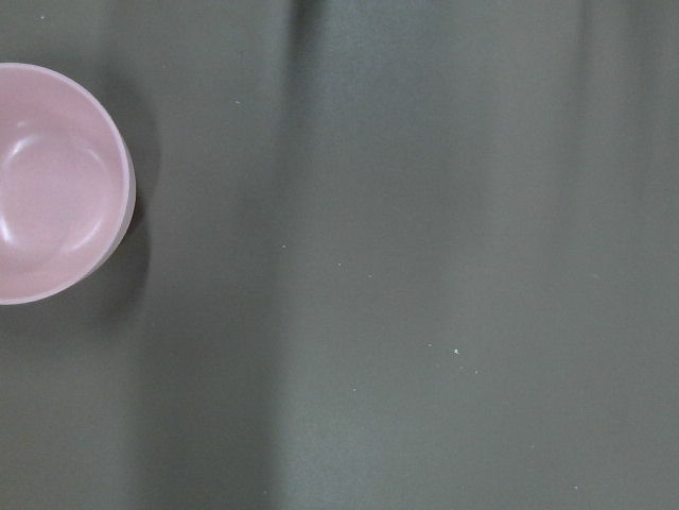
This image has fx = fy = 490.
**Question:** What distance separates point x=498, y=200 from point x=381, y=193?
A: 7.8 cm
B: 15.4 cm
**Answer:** A: 7.8 cm

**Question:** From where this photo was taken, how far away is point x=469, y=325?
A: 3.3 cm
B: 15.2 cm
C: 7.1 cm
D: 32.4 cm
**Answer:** D: 32.4 cm

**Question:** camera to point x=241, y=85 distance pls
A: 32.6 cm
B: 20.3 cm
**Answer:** A: 32.6 cm

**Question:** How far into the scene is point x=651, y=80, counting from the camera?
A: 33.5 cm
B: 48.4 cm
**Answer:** A: 33.5 cm

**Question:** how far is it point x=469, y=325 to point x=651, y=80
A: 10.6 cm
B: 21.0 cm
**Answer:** B: 21.0 cm

